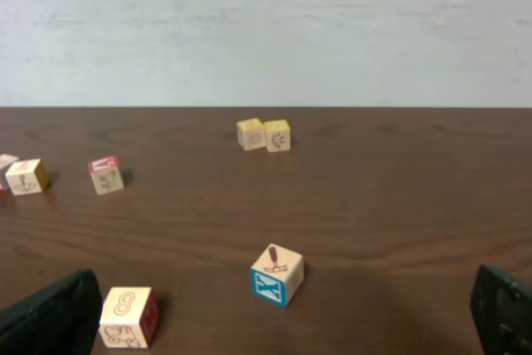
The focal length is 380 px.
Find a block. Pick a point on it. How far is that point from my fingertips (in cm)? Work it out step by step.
Where the fingertips would meet: pixel (277, 300), depth ≈ 9.5 cm
Block: pixel (277, 269), depth ≈ 28.1 cm
Ahead = object depth - fingertip depth = 28.1 - 9.5 = 18.6 cm
Right of the fingertips ≈ 0.0 cm
Down from the fingertips ≈ 4.6 cm
Total distance = √(ahead² + right² + down²) = √(18.6² + 0.0² + 4.6²) = 19.2 cm
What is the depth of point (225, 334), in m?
0.27
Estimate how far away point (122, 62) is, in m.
0.59
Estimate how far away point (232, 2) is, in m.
0.52
